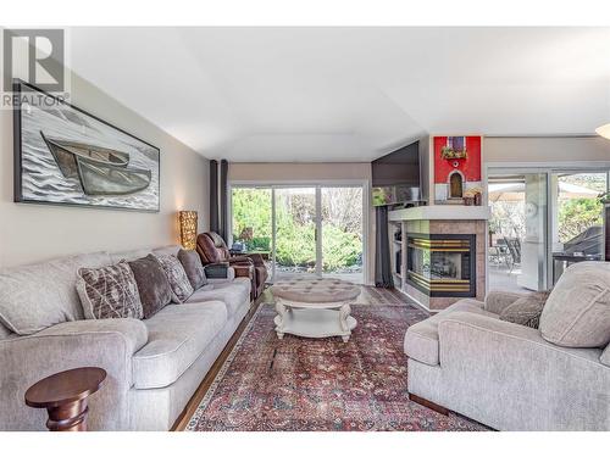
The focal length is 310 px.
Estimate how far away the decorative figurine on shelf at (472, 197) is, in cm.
404.3
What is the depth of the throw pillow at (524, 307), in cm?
181.7
